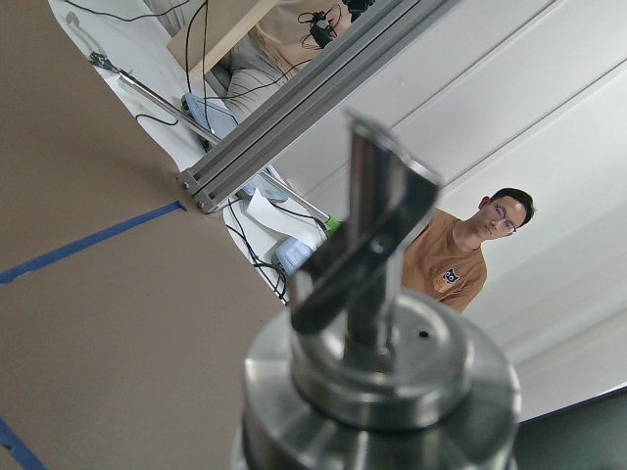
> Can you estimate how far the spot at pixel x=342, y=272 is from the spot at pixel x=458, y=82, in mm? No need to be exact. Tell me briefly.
2386 mm or so.
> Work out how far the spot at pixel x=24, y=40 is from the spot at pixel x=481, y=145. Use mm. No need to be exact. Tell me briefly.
About 2186 mm.
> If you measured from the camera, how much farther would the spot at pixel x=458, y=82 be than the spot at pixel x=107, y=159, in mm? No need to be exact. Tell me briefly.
1758 mm more distance.
